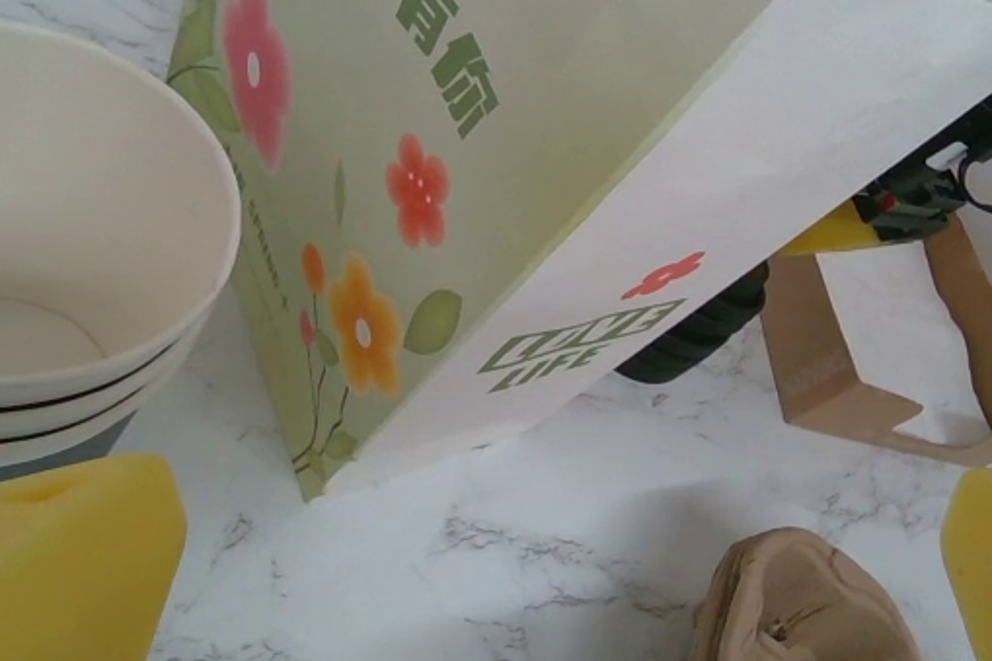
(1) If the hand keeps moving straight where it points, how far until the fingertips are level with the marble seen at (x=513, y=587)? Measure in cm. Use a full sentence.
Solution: Ignoring sideways offset, the marble seen at (x=513, y=587) is ahead of the fingertips along the tool axis by 13.9 cm.
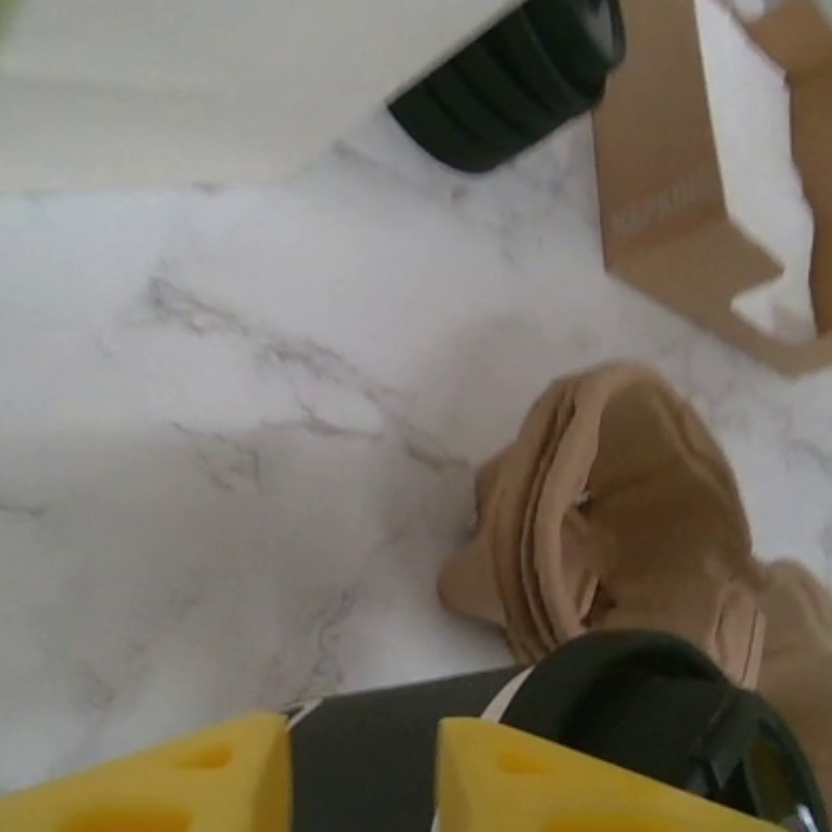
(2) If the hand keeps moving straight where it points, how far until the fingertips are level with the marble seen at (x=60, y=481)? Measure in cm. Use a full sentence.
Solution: Ignoring sideways offset, the marble seen at (x=60, y=481) is ahead of the fingertips along the tool axis by 10.0 cm.
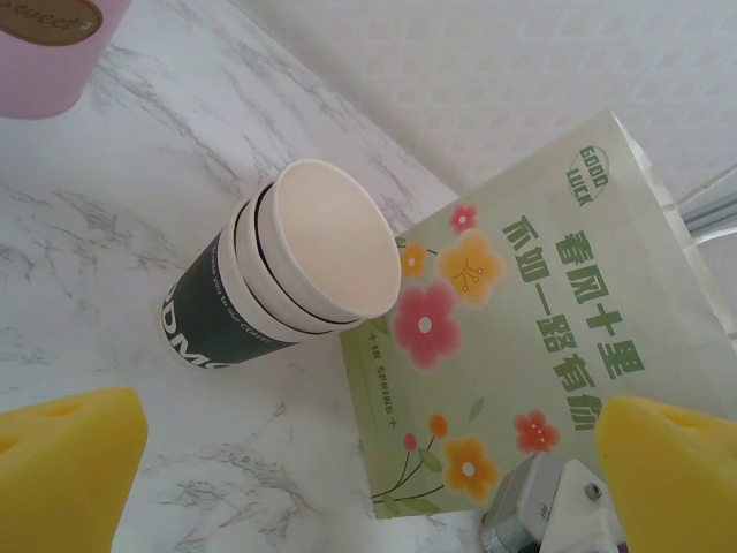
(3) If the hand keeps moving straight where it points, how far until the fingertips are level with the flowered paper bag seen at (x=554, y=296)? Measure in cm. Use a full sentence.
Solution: Ignoring sideways offset, the flowered paper bag seen at (x=554, y=296) is ahead of the fingertips along the tool axis by 16.5 cm.
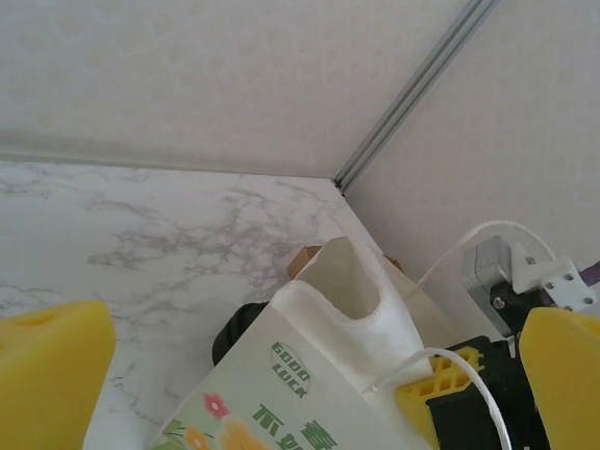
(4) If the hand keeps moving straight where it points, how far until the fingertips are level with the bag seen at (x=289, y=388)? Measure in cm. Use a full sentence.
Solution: Ignoring sideways offset, the bag seen at (x=289, y=388) is ahead of the fingertips along the tool axis by 8.6 cm.
